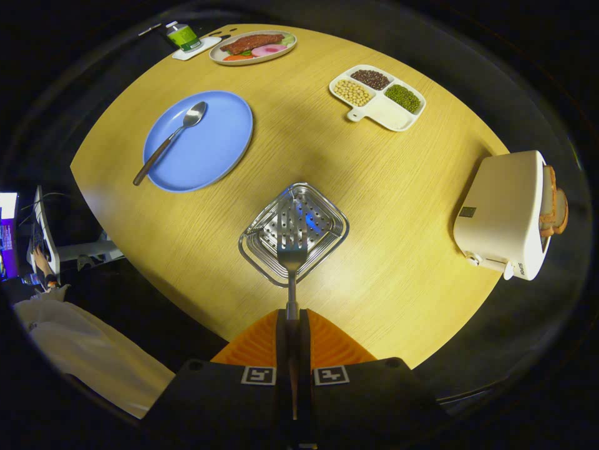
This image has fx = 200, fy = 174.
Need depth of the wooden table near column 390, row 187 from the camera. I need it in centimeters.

about 28.5 centimeters

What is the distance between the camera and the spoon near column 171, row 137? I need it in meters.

about 0.265 meters

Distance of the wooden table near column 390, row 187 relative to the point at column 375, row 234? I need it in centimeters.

about 8.5 centimeters

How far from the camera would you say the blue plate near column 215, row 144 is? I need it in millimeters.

about 282 millimeters

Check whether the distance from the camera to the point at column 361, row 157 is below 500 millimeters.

yes

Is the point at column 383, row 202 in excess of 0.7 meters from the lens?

no

